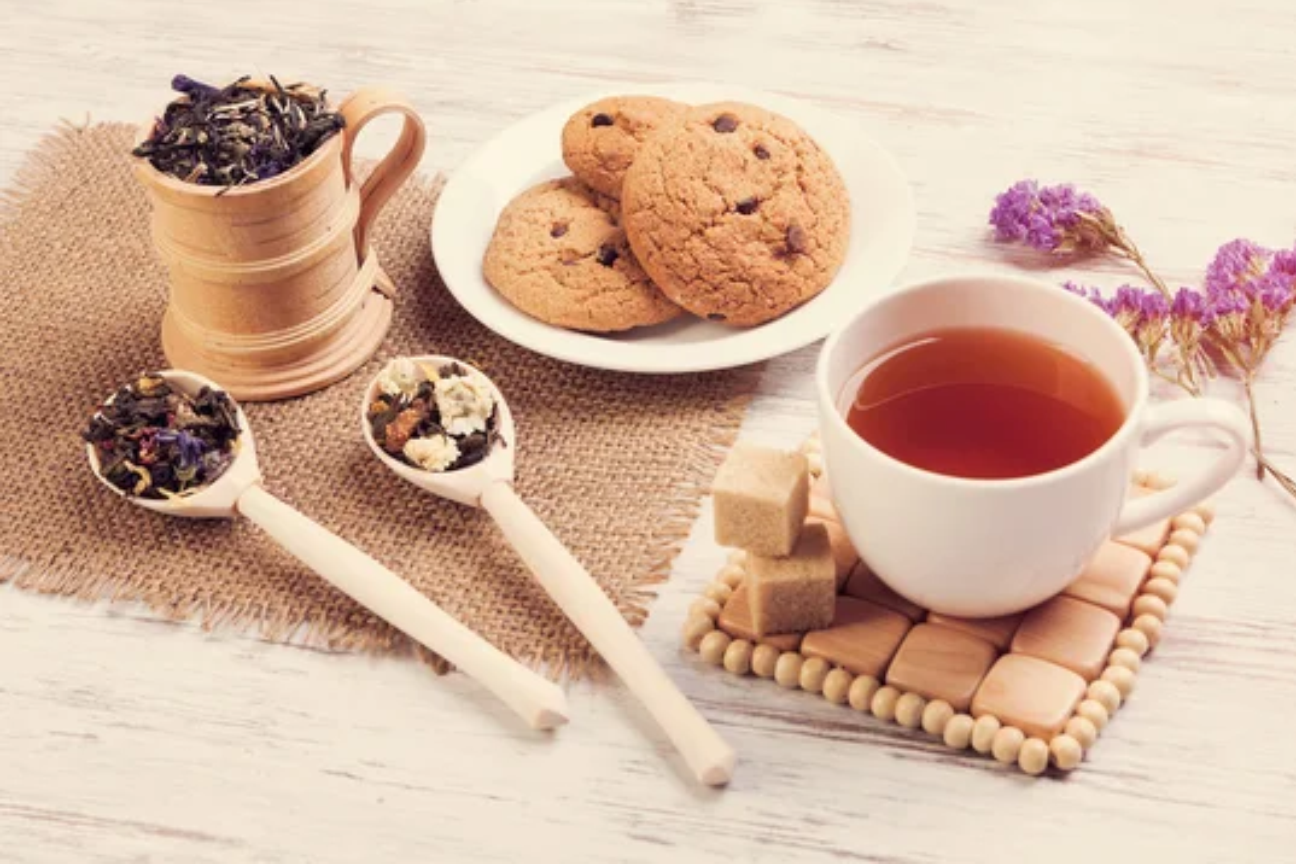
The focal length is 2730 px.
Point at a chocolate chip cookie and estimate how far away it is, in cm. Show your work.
Pixel: (737, 213)
Edges: (638, 153), (833, 273)
Size in pixels = sqrt((833 - 638)**2 + (273 - 153)**2) = 229 px
True size ~ 7.4 cm
Depth = focal length * true size / size in pixels = 2730 * 7.4 / 229 = 88.2 cm
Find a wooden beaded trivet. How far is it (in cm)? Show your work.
Pixel: (968, 662)
Edges: (689, 648), (1157, 638)
Size in pixels = sqrt((1157 - 689)**2 + (648 - 638)**2) = 468 px
True size ~ 13.3 cm
Depth = focal length * true size / size in pixels = 2730 * 13.3 / 468 = 77.6 cm
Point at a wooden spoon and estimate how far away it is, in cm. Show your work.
Pixel: (353, 575)
Edges: (88, 450), (565, 720)
Size in pixels = sqrt((565 - 88)**2 + (720 - 450)**2) = 548 px
True size ~ 16.0 cm
Depth = focal length * true size / size in pixels = 2730 * 16.0 / 548 = 79.7 cm
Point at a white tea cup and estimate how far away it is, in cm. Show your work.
Pixel: (1000, 515)
Edges: (826, 466), (1246, 442)
Size in pixels = sqrt((1246 - 826)**2 + (466 - 442)**2) = 421 px
True size ~ 11.6 cm
Depth = focal length * true size / size in pixels = 2730 * 11.6 / 421 = 75.2 cm
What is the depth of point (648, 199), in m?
0.880
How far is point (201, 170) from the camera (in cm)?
84.3
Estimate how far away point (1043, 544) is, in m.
0.742
